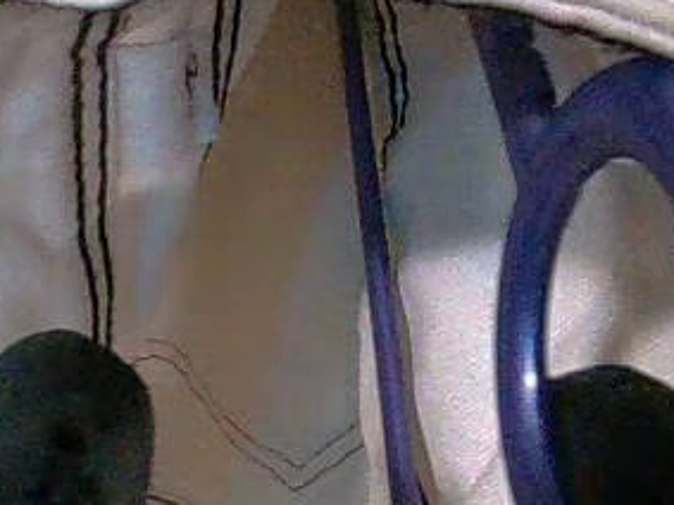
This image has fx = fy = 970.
camera depth of point (41, 337): 9.0 centimeters
point (48, 418) depth: 7.6 centimeters
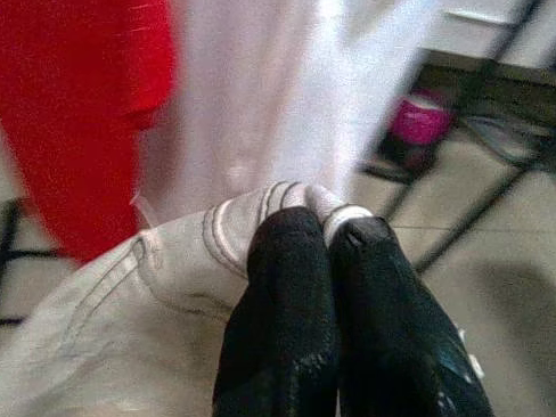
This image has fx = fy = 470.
camera depth of point (221, 174): 47.5 centimeters
point (130, 309) depth: 12.4 centimeters
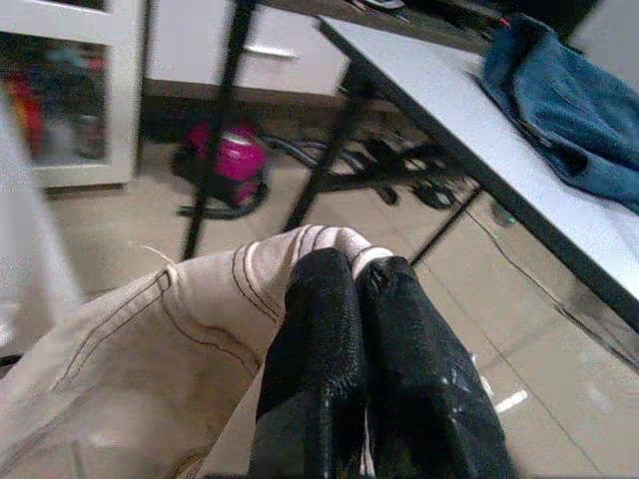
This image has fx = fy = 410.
camera depth of point (547, 39): 52.4 centimeters
point (539, 218) depth: 34.6 centimeters
